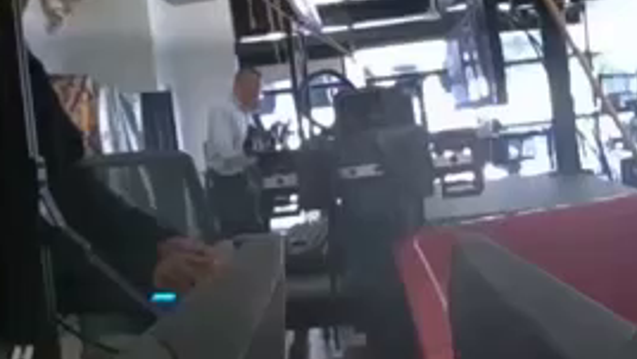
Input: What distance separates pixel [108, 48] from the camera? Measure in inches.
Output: 198.5in
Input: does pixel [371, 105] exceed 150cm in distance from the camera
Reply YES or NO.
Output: NO
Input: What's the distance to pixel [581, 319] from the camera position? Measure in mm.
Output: 80mm
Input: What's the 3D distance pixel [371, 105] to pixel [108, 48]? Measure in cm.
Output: 467.6cm
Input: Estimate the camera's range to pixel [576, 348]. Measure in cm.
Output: 7.4cm
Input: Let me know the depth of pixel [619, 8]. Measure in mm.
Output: 5155mm
